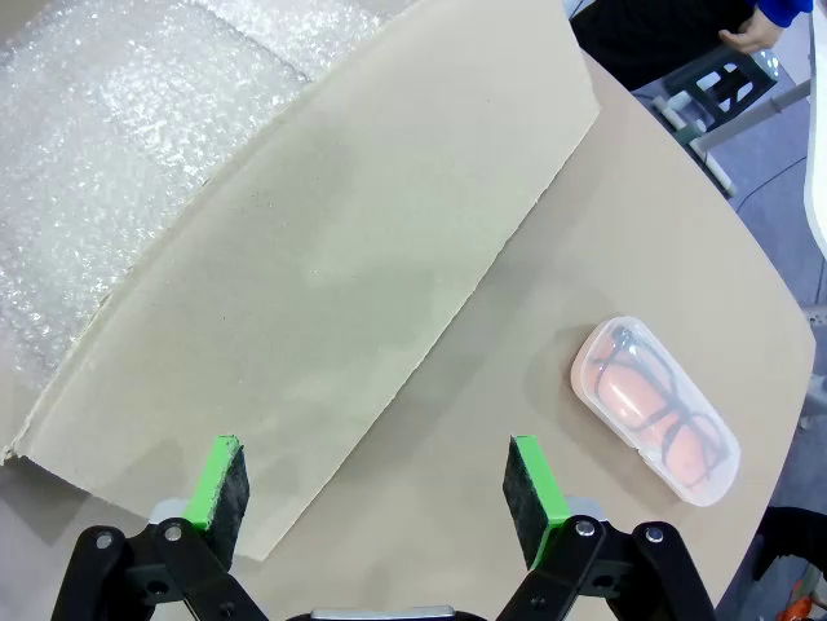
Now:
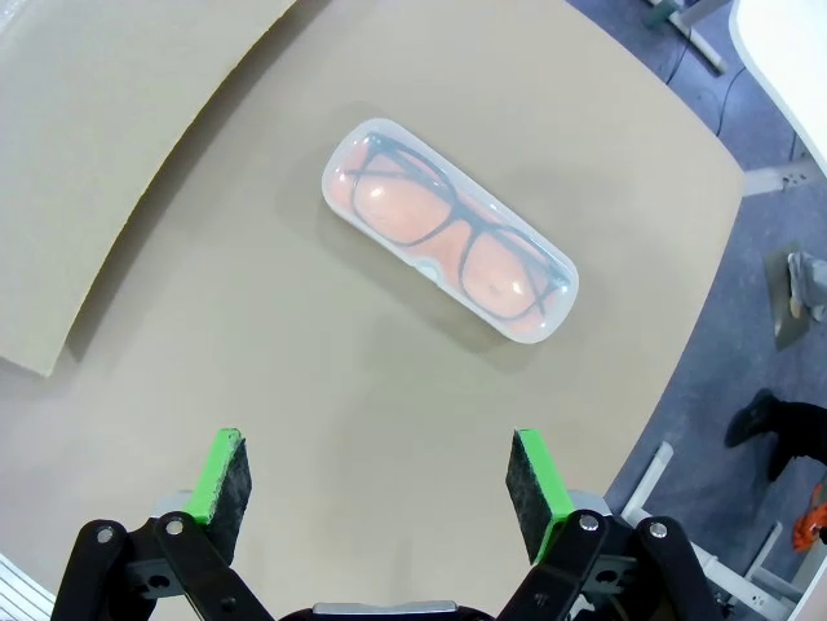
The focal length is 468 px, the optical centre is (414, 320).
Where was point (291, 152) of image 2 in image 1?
[548, 333]
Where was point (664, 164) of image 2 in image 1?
[781, 345]
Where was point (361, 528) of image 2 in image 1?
out of view
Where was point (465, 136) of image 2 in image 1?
[674, 328]
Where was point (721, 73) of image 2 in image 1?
[731, 195]
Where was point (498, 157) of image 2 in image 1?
[692, 348]
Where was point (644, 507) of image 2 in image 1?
hidden
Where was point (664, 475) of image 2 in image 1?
hidden
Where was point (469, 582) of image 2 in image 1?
out of view
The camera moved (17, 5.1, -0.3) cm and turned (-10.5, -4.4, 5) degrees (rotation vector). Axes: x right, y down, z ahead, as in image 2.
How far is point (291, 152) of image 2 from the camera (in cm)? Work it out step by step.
Match in image 1: (548, 333)
Lens distortion: too large to triangulate
Depth by eye ≈ 25.8 cm
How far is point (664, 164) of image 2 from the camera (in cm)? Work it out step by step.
Match in image 1: (781, 345)
Lens distortion: too large to triangulate
Depth by eye ≈ 30.5 cm
